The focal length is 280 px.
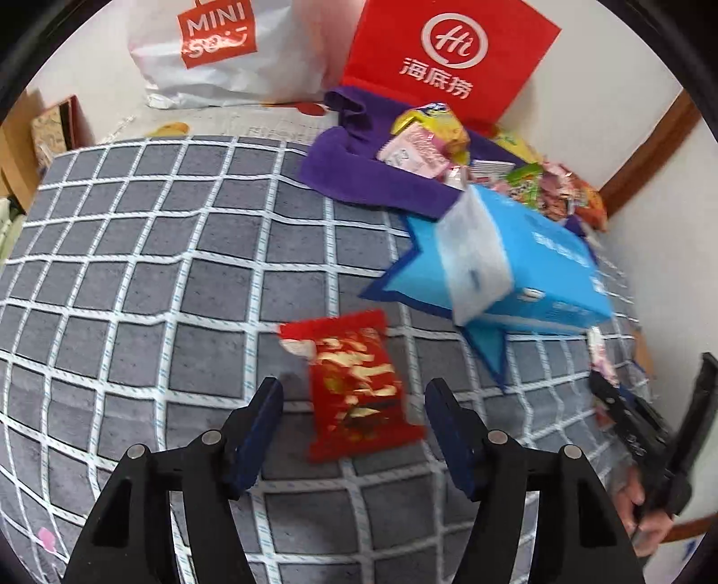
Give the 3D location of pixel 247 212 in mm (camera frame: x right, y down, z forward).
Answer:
(-70, -65, 163)

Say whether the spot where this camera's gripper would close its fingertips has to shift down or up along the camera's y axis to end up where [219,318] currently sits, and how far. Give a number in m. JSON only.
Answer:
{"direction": "up", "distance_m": 0.031}

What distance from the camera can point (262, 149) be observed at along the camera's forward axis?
19.1 centimetres

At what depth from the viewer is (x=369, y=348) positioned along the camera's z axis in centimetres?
12.8

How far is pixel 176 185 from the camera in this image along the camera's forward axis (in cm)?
15.7

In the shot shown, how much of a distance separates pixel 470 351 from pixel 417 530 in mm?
111

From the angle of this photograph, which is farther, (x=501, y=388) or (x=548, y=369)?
(x=548, y=369)

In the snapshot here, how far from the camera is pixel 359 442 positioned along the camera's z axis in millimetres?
113

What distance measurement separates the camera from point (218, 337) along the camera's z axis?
12.3 cm

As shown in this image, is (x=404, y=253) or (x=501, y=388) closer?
(x=501, y=388)

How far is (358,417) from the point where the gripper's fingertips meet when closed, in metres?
0.021

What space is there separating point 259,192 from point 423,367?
15.7 cm

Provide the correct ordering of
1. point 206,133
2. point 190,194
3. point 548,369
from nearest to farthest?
point 190,194 → point 548,369 → point 206,133

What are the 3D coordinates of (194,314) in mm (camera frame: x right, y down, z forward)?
(-81, 2, 124)

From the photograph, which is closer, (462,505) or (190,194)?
(462,505)

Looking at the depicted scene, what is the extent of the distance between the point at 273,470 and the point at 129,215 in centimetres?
18.5

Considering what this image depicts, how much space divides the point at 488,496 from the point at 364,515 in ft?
0.231

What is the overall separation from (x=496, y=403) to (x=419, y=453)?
0.066 m

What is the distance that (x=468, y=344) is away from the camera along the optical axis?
0.543ft

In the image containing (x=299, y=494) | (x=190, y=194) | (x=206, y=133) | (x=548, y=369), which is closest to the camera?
(x=299, y=494)

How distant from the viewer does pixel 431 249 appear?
0.640ft

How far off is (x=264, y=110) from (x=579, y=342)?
425 millimetres

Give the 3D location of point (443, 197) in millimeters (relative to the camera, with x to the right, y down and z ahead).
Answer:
(66, -85, 187)

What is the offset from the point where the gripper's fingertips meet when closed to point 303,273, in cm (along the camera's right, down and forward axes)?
(-2.9, -5.7, 2.4)

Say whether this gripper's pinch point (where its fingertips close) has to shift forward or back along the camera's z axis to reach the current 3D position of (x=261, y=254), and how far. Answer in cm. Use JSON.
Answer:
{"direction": "forward", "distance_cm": 2.2}

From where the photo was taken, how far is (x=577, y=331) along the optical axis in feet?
0.624

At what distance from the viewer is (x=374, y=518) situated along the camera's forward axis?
9.8 cm
